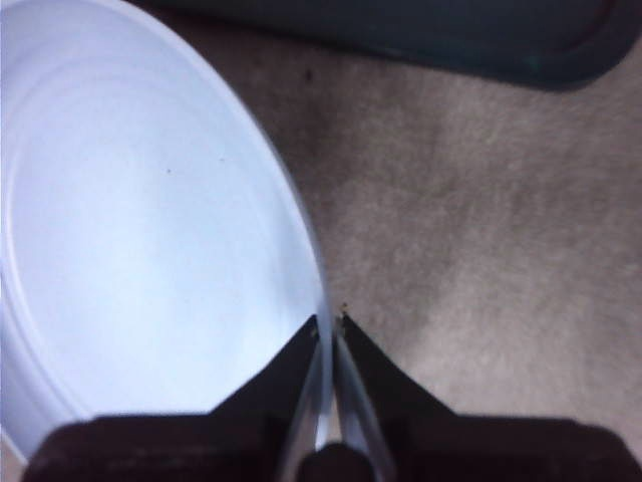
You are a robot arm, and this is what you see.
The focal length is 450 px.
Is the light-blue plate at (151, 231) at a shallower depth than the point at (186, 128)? nope
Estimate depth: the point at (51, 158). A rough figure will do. 173 millimetres
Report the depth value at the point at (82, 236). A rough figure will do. 181 millimetres
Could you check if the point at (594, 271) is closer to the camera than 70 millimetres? nope
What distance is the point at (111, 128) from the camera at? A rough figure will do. 159 millimetres
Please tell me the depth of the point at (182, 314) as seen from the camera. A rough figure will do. 174 millimetres
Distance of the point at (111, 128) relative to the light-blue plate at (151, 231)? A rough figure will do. 39 millimetres
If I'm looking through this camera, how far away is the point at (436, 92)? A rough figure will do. 180 millimetres
